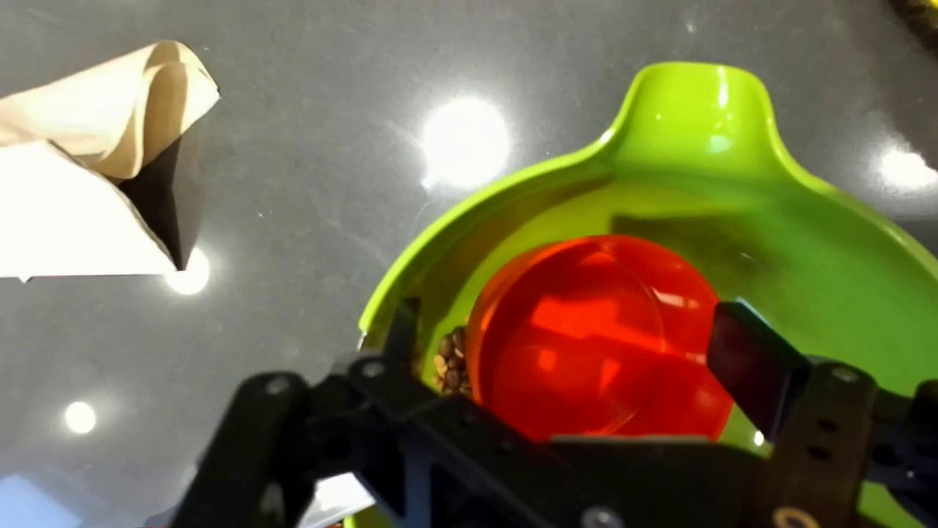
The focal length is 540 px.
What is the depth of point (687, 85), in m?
0.142
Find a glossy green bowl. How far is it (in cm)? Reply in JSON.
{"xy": [689, 180], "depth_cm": 16.6}
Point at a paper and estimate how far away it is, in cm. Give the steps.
Pixel: (89, 125)
Endpoints: (109, 61), (109, 274)
Size in pixels = 274 - 61 = 213 px
True size ≈ 10.3 cm
Depth = focal length × true size / size in pixels = 540 × 10.3 / 213 = 26.1 cm
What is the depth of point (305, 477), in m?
0.112
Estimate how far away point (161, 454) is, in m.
0.291
